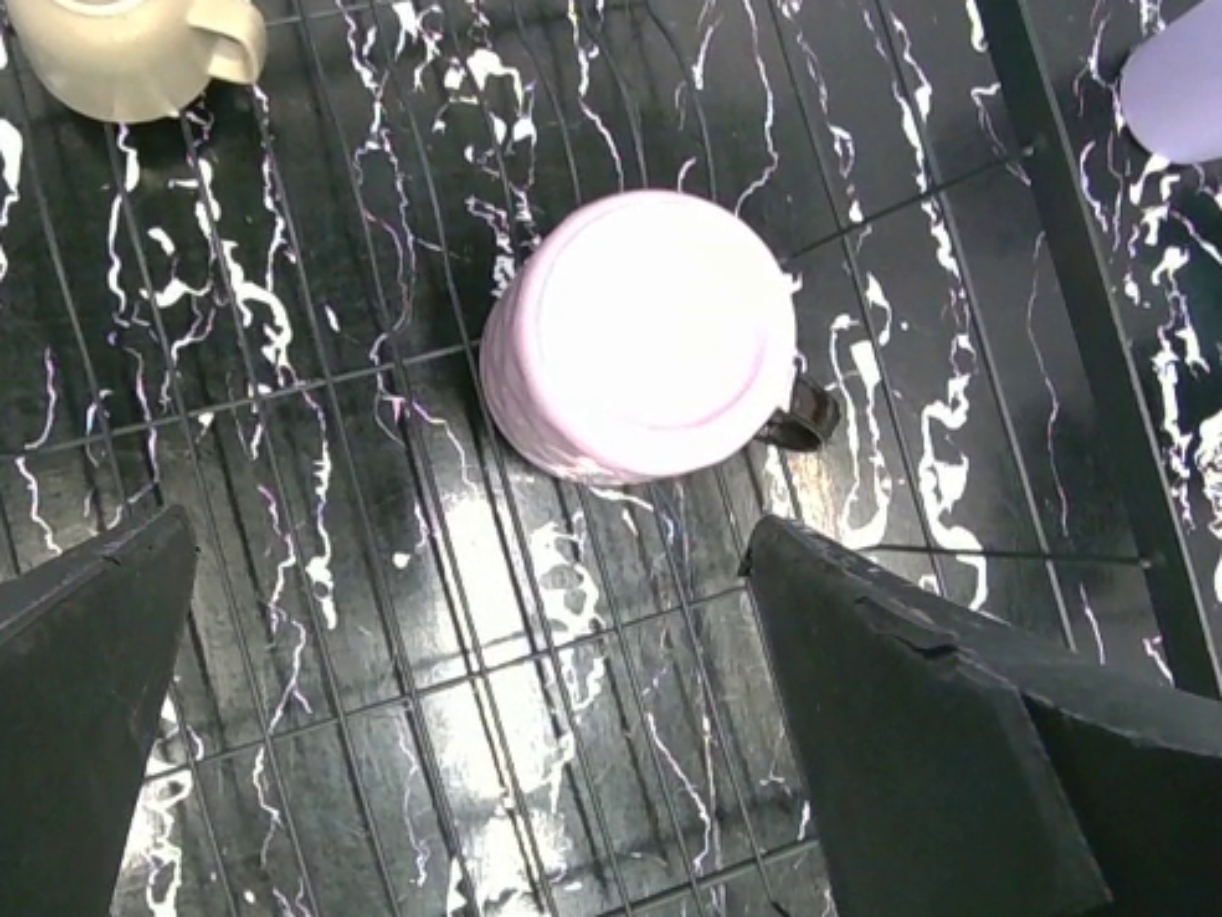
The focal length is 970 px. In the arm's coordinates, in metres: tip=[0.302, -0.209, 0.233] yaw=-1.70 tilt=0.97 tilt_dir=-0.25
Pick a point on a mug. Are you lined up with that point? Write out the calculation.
Mug: at (122, 26)
Where the gripper would land if lowered straight down: (379, 515)
Offset right in the picture ≈ -0.086 m
Offset up in the picture ≈ 0.148 m
Picture right, in the arm's axes = (cos(yaw), sin(yaw)) = (cos(-1.70), sin(-1.70)) = (-0.129, -0.992)
Picture up, in the arm's axes = (-sin(yaw), cos(yaw)) = (0.992, -0.129)
Move = offset right × picture right + offset up × picture up = -0.086 × (-0.129, -0.992) + 0.148 × (0.992, -0.129) = (0.158, 0.066) m
Goal = tip + move = (0.302, -0.209) + (0.158, 0.066) = (0.460, -0.143) m
Length of the move = √(0.158² + 0.066²) = 0.171 m
Lined up (within 0.02 m)? 0.171 ≥ 0.02, so no
